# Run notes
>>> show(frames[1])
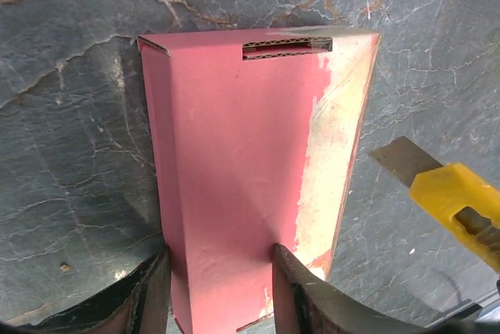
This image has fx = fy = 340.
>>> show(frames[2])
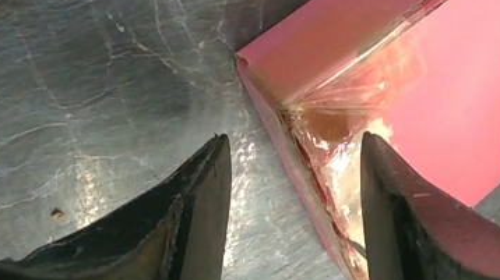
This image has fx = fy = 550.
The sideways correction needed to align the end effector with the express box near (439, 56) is four centimetres right.
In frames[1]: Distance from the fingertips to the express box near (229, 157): five centimetres.
